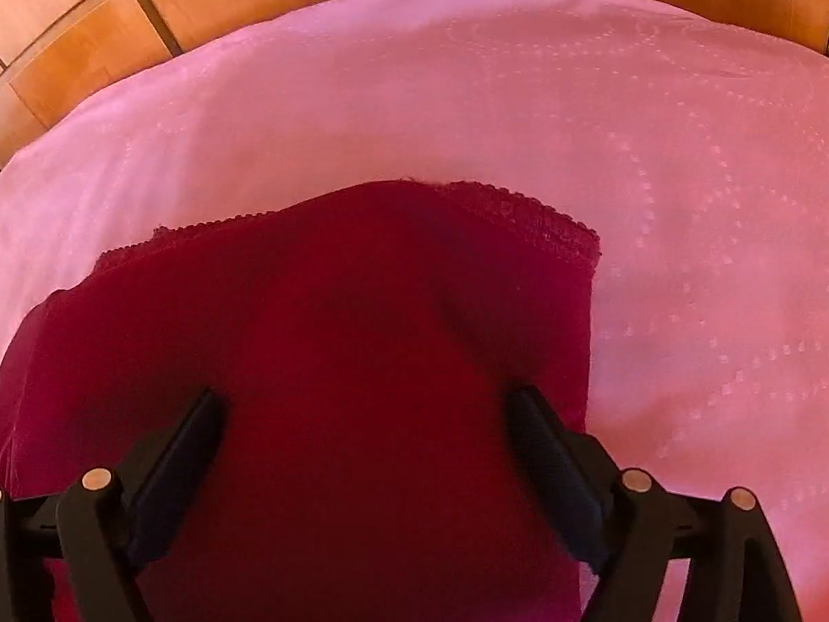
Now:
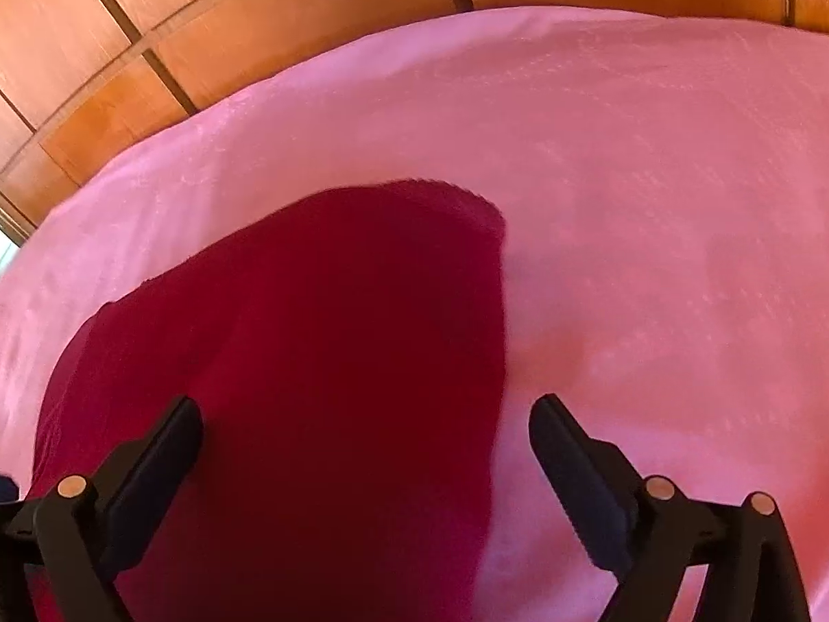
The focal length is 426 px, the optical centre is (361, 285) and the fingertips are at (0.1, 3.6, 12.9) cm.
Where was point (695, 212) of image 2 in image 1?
[771, 245]
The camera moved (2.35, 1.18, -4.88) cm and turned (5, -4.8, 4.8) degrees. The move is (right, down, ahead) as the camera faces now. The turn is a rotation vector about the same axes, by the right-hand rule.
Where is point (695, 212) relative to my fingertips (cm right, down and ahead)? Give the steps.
Match in image 1: (771, 245)
Lens distortion: too large to triangulate
Depth by eye ≈ 14.3 cm
Right of the camera ≈ 14.8 cm
Down from the camera ≈ -3.2 cm
From the fingertips = (right, down, depth) - fingertips = (14.8, -3.2, 14.3) - (0.1, 3.6, 12.9) = (14.7, -6.8, 1.4) cm
Between the fingers? no
